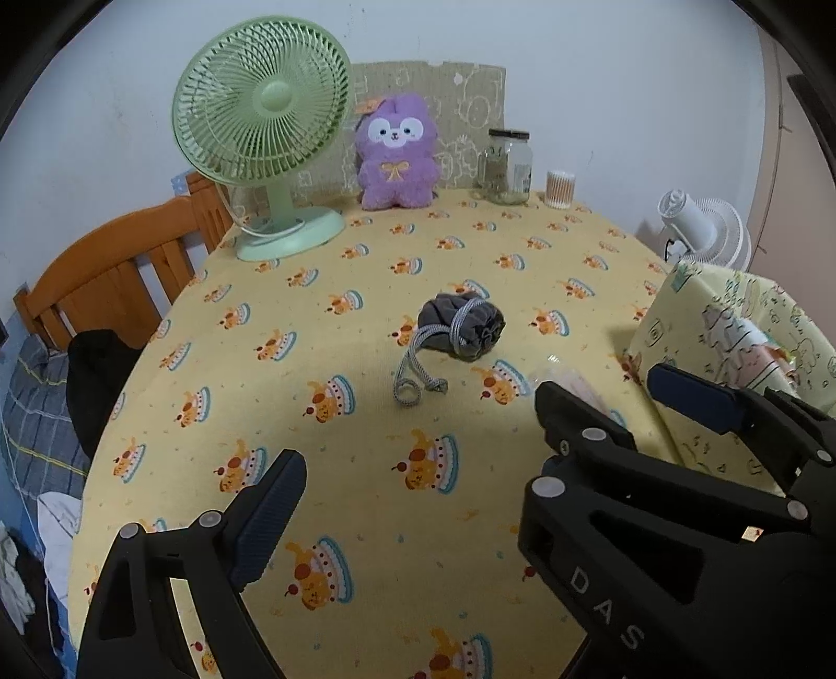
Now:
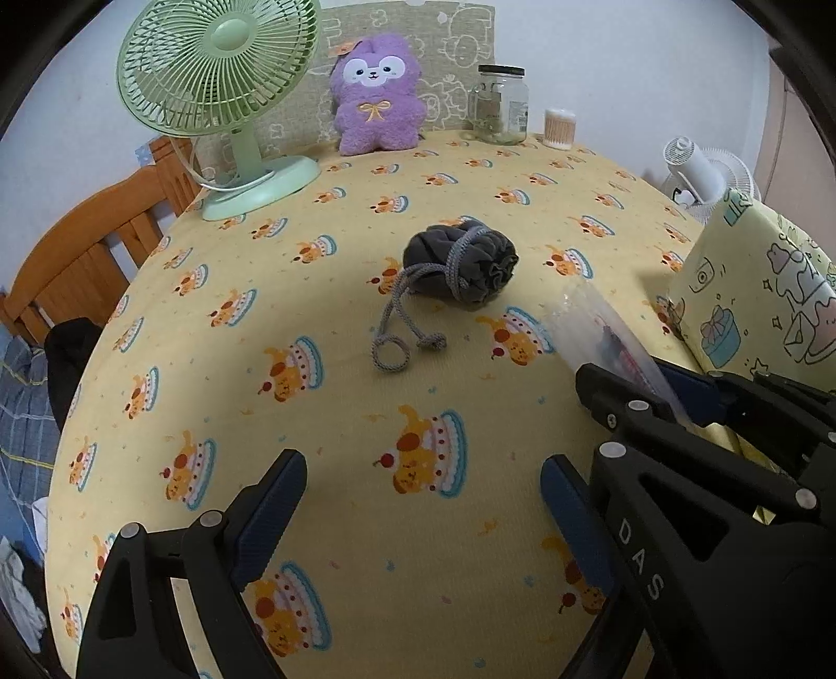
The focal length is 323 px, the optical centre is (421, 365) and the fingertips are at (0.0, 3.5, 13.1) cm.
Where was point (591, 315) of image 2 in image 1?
[561, 367]
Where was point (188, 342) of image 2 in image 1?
[237, 370]
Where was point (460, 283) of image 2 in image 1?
[460, 342]
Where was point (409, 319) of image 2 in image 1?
[421, 367]
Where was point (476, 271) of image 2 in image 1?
[472, 333]
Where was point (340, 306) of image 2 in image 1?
[368, 353]
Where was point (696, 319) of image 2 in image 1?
[648, 368]
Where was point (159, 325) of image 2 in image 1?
[206, 351]
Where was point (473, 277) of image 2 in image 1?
[470, 338]
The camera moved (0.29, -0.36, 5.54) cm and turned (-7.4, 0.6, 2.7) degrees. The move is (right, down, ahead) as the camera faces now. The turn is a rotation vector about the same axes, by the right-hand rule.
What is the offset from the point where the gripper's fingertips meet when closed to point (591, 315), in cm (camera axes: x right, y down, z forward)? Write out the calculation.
Same point in image 1: (561, 367)
Lens distortion: too large to triangulate
Depth by eye ≈ 13.2 cm
Right of the camera ≈ 7.8 cm
Down from the camera ≈ -2.3 cm
Offset = (right, down, depth) - fingertips = (7.8, -2.3, 13.2) - (0.0, 3.5, 13.1) = (7.8, -5.8, 0.1) cm
Would the fingertips close on that exact spot? no
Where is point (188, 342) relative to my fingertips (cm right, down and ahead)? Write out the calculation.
Same point in image 1: (237, 370)
Lens distortion: too large to triangulate
Depth by eye ≈ 17.3 cm
Right of the camera ≈ -15.5 cm
Down from the camera ≈ -1.5 cm
Offset = (right, down, depth) - fingertips = (-15.5, -1.5, 17.3) - (0.0, 3.5, 13.1) = (-15.5, -5.0, 4.2) cm
Would the fingertips close on that exact spot? no
